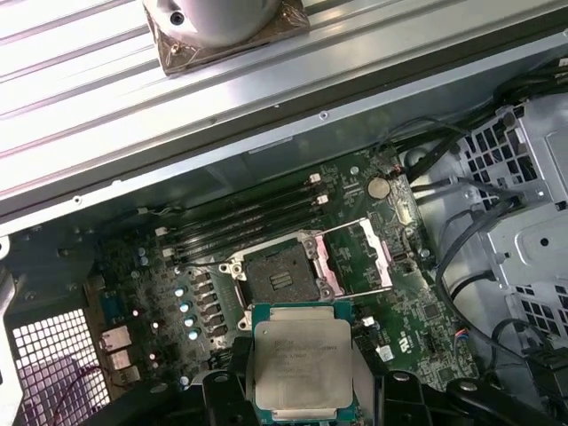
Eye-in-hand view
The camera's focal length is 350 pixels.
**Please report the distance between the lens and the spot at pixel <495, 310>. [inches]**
13.2

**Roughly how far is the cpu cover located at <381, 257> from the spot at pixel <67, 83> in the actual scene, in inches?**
14.5

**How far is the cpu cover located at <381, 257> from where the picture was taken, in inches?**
12.7

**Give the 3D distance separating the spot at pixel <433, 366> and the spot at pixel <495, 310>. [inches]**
3.3

